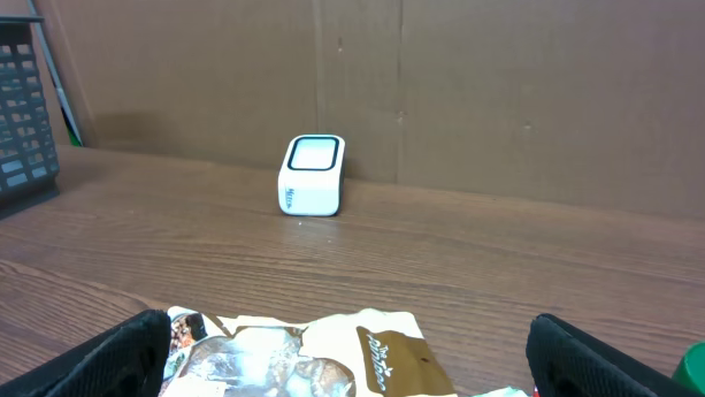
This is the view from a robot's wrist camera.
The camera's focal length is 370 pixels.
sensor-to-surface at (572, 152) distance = 0.53 m.
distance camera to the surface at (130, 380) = 0.08 m.
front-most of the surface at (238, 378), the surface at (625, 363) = The surface at (625, 363).
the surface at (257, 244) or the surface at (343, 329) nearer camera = The surface at (343, 329).
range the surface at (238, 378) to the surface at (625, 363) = 0.27 m.
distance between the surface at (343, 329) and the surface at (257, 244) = 0.21 m.
